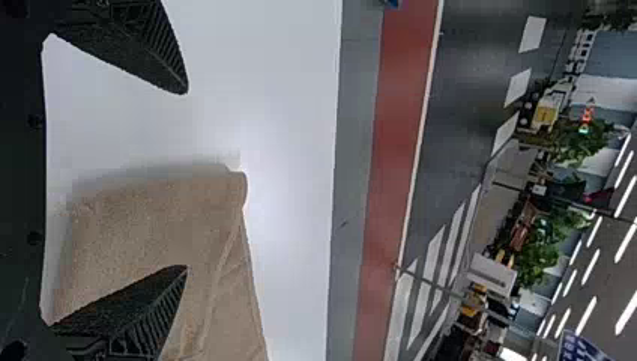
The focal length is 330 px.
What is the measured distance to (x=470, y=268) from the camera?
710.3 centimetres

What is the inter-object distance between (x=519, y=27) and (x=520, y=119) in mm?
3215

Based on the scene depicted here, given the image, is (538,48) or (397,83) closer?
(397,83)

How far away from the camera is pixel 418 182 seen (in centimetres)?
341.4

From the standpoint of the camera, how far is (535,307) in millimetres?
11248

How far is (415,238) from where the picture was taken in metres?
3.901

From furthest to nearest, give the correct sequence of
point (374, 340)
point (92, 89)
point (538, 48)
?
point (538, 48) → point (374, 340) → point (92, 89)

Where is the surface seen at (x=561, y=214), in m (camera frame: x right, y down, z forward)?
(7.609, 1.107, 10.113)

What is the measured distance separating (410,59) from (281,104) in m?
2.258

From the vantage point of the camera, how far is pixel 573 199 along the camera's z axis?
5.336 metres

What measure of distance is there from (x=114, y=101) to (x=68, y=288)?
17.3cm

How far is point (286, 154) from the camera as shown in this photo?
473 mm

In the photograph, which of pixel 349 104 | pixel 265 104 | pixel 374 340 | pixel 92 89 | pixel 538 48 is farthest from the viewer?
pixel 538 48

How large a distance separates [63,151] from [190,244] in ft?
0.499

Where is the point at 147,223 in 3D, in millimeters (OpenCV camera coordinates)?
(-171, 44, 325)

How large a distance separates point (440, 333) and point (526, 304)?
6.273 m

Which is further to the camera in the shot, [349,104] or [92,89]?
[349,104]

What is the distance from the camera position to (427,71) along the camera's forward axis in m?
2.728

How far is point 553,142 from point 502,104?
2542 millimetres

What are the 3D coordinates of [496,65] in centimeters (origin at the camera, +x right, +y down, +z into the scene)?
(250.4, -160.0, 454.7)

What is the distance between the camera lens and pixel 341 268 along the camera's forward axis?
100.57 inches

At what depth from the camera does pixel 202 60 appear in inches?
13.46
